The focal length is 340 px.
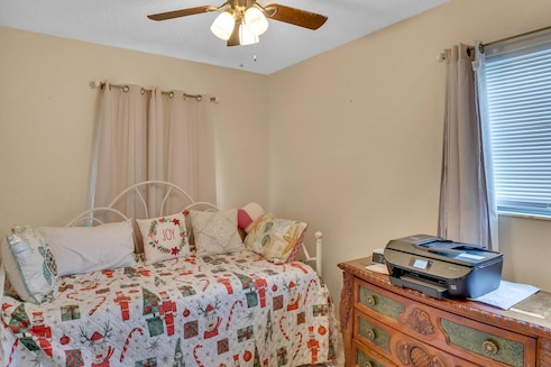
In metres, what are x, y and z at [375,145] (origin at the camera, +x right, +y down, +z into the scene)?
(0.75, -0.29, 2.60)

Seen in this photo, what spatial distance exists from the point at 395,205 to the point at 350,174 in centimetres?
47

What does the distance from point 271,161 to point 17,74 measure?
7.72ft

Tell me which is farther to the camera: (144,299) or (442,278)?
(144,299)

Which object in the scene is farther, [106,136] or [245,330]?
[106,136]

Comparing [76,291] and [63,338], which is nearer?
[63,338]

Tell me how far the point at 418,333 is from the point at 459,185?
824 mm

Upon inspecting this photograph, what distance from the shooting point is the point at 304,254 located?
3069mm

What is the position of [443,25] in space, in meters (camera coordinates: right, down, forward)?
(1.05, -1.00, 2.14)

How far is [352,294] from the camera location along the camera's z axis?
212 cm

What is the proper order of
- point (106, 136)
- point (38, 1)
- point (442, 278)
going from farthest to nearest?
point (106, 136) > point (38, 1) > point (442, 278)

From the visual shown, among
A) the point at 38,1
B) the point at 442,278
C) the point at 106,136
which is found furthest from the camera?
the point at 106,136

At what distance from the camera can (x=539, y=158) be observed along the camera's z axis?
1.84 metres

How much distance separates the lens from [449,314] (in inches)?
64.2

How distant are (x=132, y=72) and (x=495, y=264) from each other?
2.88 m

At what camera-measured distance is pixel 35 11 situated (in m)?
2.08

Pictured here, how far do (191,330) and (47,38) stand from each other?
2.38 metres

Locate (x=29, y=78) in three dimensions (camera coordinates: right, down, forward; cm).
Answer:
(-186, -80, 243)

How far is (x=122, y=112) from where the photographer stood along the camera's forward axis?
2.78m

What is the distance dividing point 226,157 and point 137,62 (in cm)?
121

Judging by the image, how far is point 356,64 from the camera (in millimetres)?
2706

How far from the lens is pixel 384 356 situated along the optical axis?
76.9 inches

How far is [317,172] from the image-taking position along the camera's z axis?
312 centimetres
